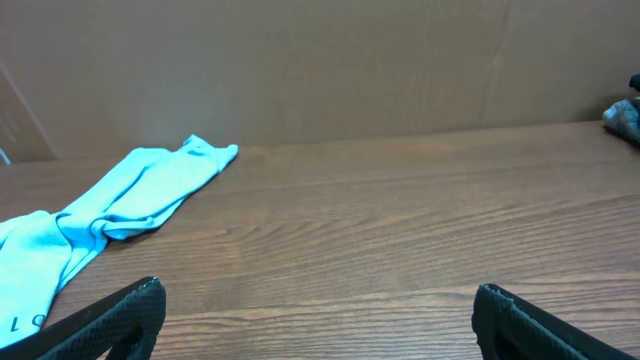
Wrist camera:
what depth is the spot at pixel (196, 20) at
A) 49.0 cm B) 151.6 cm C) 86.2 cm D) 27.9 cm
A)
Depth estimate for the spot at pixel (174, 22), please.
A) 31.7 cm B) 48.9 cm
B)
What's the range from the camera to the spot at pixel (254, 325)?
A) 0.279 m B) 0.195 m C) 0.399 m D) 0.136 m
A)
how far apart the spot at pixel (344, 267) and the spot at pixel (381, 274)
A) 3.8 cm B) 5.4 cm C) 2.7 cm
A)
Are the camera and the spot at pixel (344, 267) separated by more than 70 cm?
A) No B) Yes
A)
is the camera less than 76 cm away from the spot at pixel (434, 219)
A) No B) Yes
B)
